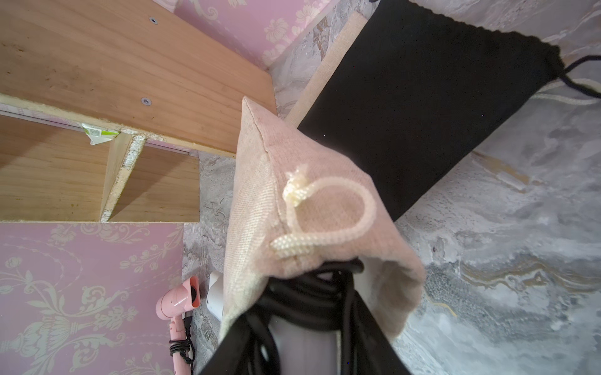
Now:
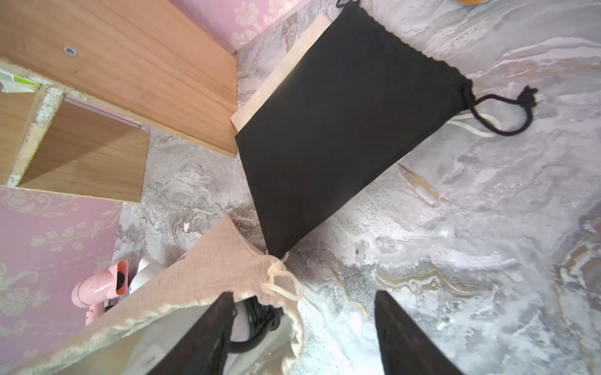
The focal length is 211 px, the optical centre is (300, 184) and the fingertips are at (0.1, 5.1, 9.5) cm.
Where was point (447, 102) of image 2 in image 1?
[529, 76]
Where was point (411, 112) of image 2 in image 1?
[483, 94]
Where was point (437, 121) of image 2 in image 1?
[520, 97]
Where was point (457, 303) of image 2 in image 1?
[576, 298]
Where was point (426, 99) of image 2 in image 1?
[500, 77]
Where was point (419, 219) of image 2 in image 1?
[507, 208]
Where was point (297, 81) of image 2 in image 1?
[341, 85]
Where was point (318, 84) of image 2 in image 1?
[364, 83]
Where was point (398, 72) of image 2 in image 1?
[457, 53]
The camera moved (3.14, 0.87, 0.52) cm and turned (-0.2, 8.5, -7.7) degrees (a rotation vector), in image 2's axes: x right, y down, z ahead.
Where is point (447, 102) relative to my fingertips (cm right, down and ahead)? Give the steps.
In image 1: (529, 76)
Lens distortion: small
With the camera's turn undone = (529, 76) rotated by (0.2, -8.5, 7.7) degrees = (480, 115)
Disparity in x = 480 - 447 = 33 px
Pixels from centre = 480 - 300 = 180 px
Depth = (focal length * move right - pixels from centre * move ahead) / disparity = (211 * 3.14 - 180 * 0.52) / 33 = (662.54 - 93.6) / 33 = 568.94 / 33 = 17.2 cm
Right of the camera ~ 12.0 cm
Down from the camera ~ -6.2 cm
From the fingertips = (right, down, depth) - fingertips = (12.0, -6.2, 17.2) - (0.1, 5.1, 9.5) = (11.9, -11.3, 7.7) cm
If I closed now, would that point be between the fingertips? no
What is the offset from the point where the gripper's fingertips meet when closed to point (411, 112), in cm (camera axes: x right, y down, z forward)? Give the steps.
In image 1: (483, 94)
Lens distortion: small
With the camera's turn undone = (483, 94) rotated by (0.2, -8.5, 7.7) degrees = (443, 124)
Disparity in x = 443 - 411 = 32 px
Pixels from centre = 443 - 300 = 143 px
Depth = (focal length * move right - pixels from centre * move ahead) / disparity = (211 * 3.14 - 143 * 0.52) / 32 = (662.54 - 74.36) / 32 = 588.18 / 32 = 18.4 cm
Right of the camera ~ 9.7 cm
Down from the camera ~ -5.8 cm
From the fingertips = (right, down, depth) - fingertips = (9.7, -5.8, 18.4) - (0.1, 5.1, 9.5) = (9.6, -10.9, 8.9) cm
If I closed now, would that point be between the fingertips? no
